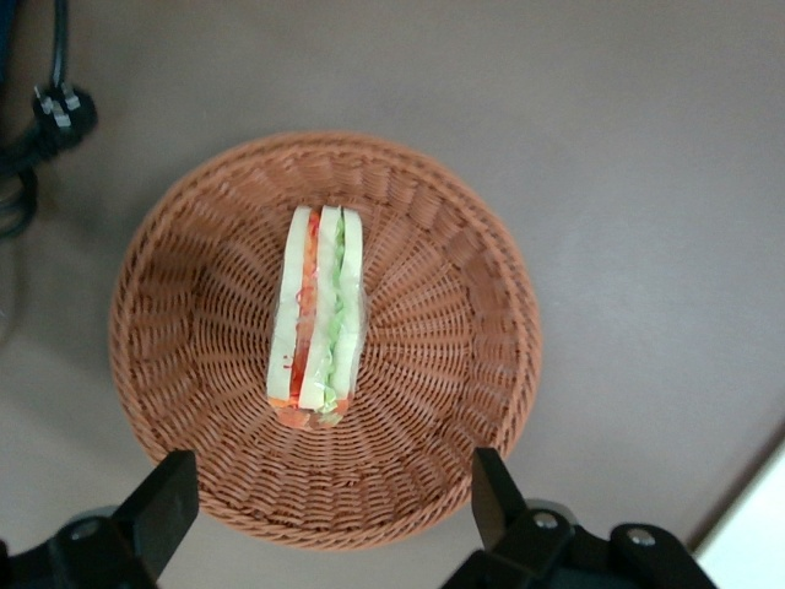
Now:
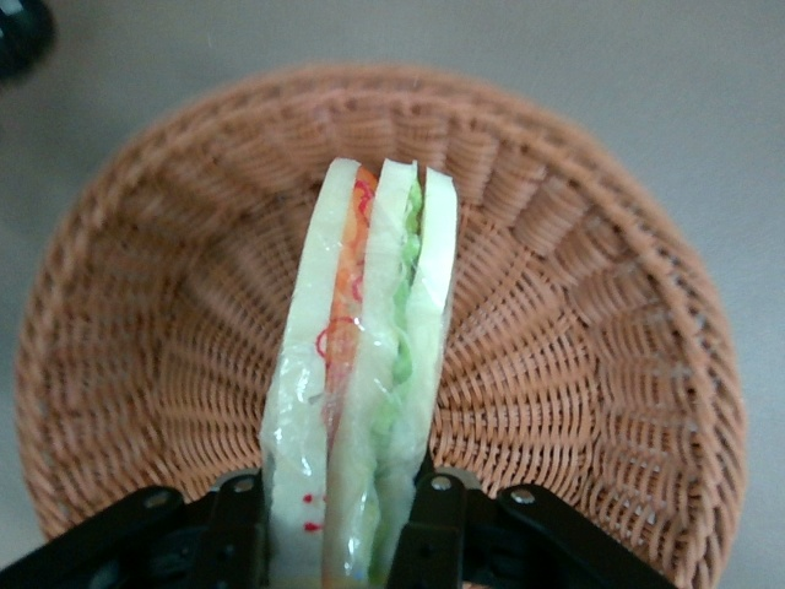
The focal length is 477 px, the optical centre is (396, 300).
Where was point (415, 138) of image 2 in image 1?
[343, 169]
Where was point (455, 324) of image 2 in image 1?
[380, 275]
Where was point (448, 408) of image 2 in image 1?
[382, 326]
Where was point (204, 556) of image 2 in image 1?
on the gripper
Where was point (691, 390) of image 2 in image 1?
[508, 293]
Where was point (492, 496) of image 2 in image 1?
[415, 378]
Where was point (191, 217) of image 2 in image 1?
[210, 228]
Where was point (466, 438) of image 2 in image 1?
[395, 344]
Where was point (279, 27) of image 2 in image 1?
[248, 102]
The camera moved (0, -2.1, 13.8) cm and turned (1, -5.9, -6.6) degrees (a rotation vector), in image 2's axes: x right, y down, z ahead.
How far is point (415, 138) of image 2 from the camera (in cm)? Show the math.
In image 1: (343, 169)
Lens distortion: small
Without the rotation = (343, 169) rotated by (-1, 5.9, 6.6) degrees = (407, 176)
Disparity in y = 176 - 138 = 38 px
Pixels from centre = 176 - 300 = -124 px
Depth = (focal length · move down - pixels from centre · move ahead) / disparity = (477 · (-2.1) - (-124) · 13.8) / 38 = (-1001.7 - (-1711.2)) / 38 = 709.5 / 38 = 18.7 cm
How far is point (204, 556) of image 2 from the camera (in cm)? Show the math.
In image 1: it moves with the camera, so can't triangulate
Depth ≈ 8.5 cm
